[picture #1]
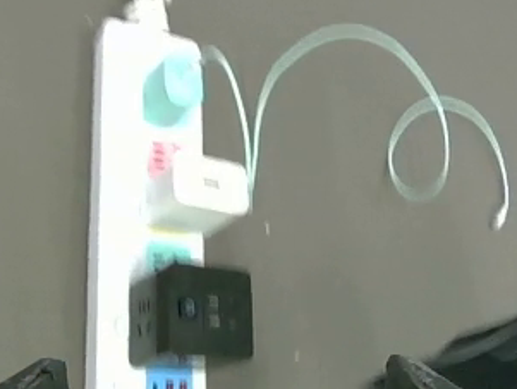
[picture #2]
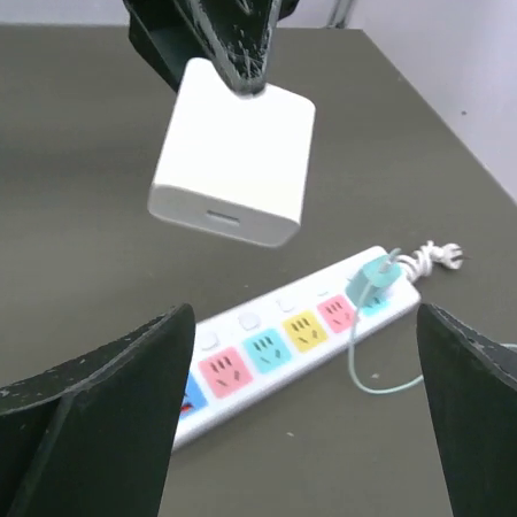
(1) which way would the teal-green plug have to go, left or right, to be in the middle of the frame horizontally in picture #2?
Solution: left
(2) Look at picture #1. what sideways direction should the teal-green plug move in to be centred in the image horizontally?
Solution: right
